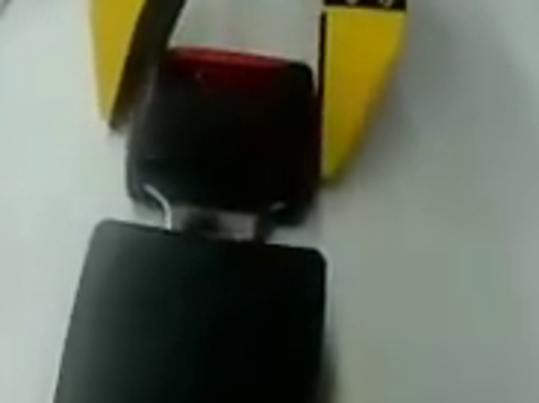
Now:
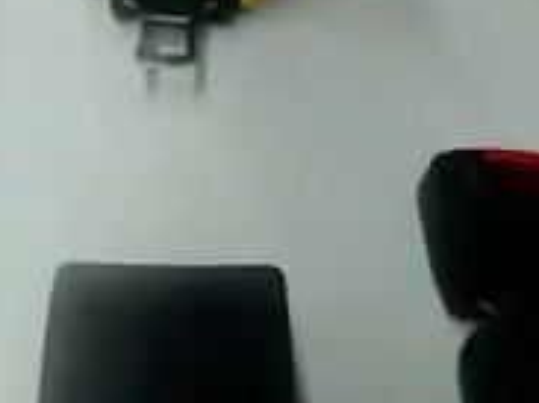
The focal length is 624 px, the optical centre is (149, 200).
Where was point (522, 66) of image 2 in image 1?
out of view
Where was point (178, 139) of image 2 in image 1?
out of view
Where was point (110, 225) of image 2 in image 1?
out of view
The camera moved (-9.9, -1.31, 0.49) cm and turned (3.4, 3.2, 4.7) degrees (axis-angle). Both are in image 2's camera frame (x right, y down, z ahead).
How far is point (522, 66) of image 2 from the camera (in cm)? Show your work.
In image 1: out of view, so can't triangulate
Estimated depth ≈ 23.9 cm
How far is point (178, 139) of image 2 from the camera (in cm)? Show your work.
In image 1: out of view, so can't triangulate
Estimated depth ≈ 20.6 cm
